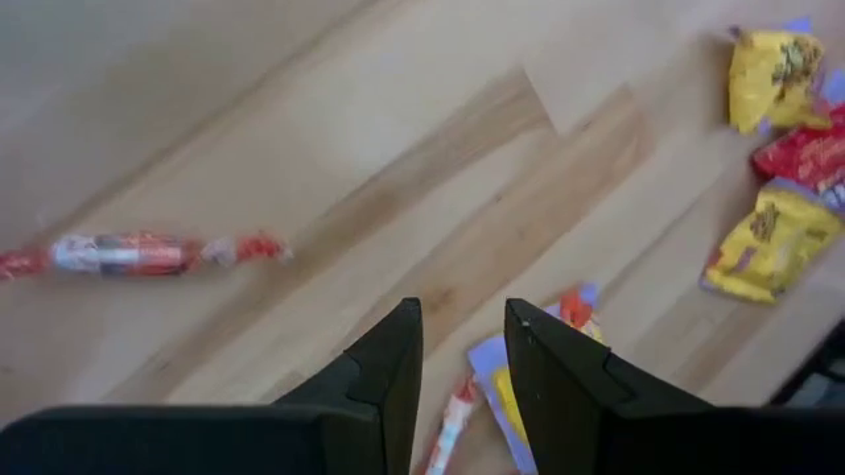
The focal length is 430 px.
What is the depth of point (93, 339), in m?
0.162
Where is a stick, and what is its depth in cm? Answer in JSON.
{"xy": [132, 253], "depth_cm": 15.7}
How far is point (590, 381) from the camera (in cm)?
6.4
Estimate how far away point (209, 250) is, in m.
0.169
